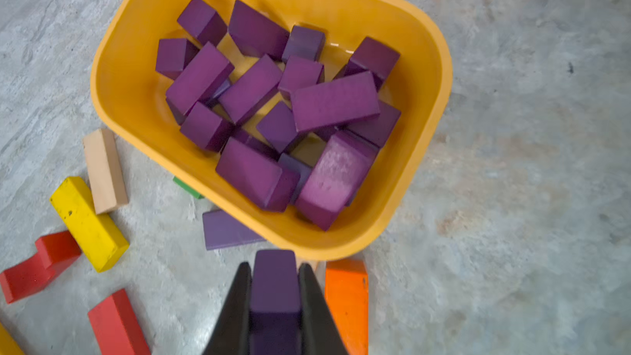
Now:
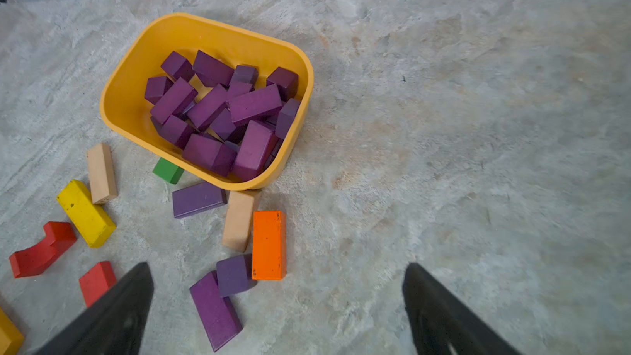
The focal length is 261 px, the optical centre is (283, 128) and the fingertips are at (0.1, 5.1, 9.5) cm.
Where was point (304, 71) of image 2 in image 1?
[427, 54]
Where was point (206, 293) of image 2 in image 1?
out of view
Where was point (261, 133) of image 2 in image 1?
[345, 156]
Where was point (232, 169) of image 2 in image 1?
[294, 202]
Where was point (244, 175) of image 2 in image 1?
[312, 214]
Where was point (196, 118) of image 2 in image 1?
[232, 108]
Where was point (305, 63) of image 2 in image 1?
[435, 42]
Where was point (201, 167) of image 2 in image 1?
[247, 200]
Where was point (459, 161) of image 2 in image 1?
out of view
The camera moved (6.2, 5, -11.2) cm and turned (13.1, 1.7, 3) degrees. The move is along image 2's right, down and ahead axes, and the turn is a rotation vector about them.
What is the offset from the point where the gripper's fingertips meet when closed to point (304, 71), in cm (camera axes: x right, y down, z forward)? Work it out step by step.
Same point in image 1: (427, 54)
Lens distortion: small
With the camera's turn undone = (427, 54) rotated by (-13.1, -1.7, -3) degrees = (409, 109)
Shift in x = 409 - 304 = 105 px
Pixels from centre = 409 - 283 = 126 px
Depth = (focal length * move right - pixels from centre * move ahead) / shift = (261 * 6.2 - 126 * (-11.2)) / 105 = (1618.2 - (-1411.2)) / 105 = 3029.4 / 105 = 28.9 cm
Right of the camera: about 2.3 cm
Down from the camera: about -5.9 cm
Offset = (right, down, depth) - fingertips = (2.3, -5.9, 28.9) - (0.1, 5.1, 9.5) = (2.2, -11.0, 19.4) cm
If I closed now, would that point be between the fingertips? no
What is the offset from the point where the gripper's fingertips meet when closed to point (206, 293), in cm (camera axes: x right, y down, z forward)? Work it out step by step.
Same point in image 1: out of view, so can't triangulate
Depth by eye: about 26.6 cm
Right of the camera: about -7.8 cm
Down from the camera: about 15.6 cm
Offset = (right, down, depth) - fingertips = (-7.8, 15.6, 26.6) - (0.1, 5.1, 9.5) = (-7.9, 10.5, 17.1) cm
If I closed now, would that point be between the fingertips? no
